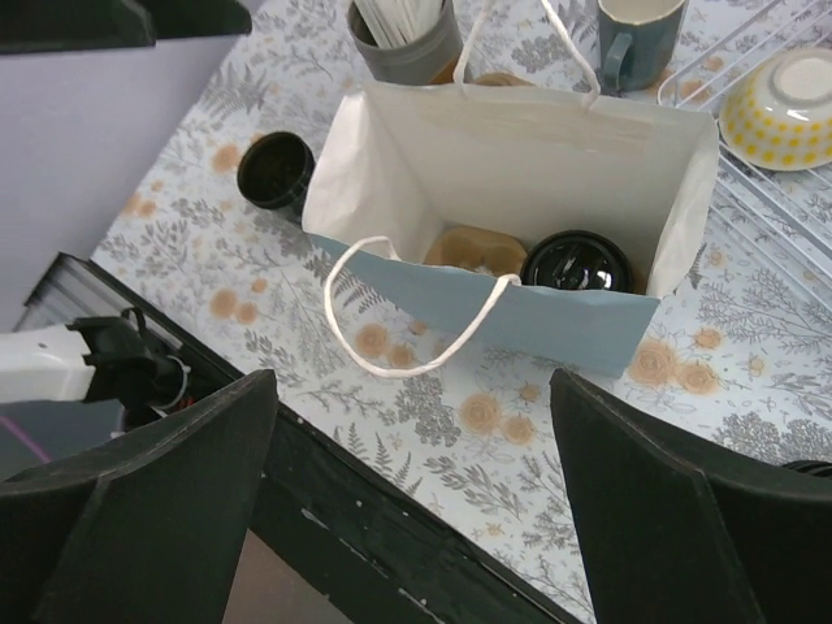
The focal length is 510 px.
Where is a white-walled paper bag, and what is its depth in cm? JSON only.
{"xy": [524, 163], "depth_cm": 36.6}
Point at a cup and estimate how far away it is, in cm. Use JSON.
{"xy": [637, 29], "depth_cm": 46.5}
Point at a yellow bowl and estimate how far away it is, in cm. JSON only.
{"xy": [775, 116], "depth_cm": 45.3}
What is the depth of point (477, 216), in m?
0.483
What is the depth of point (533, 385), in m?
0.514
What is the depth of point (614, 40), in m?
0.491
